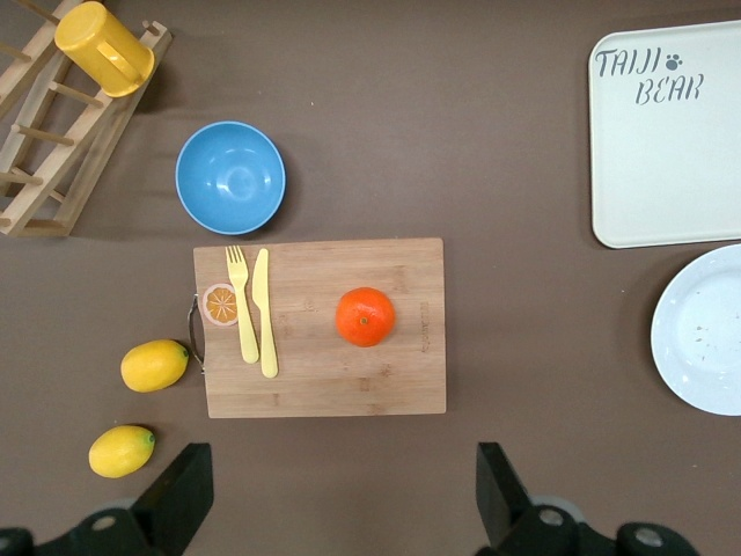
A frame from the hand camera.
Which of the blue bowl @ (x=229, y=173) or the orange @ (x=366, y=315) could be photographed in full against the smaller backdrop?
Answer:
the orange
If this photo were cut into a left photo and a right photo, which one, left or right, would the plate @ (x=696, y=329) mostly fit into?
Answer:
right
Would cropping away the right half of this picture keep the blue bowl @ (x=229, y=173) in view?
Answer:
yes
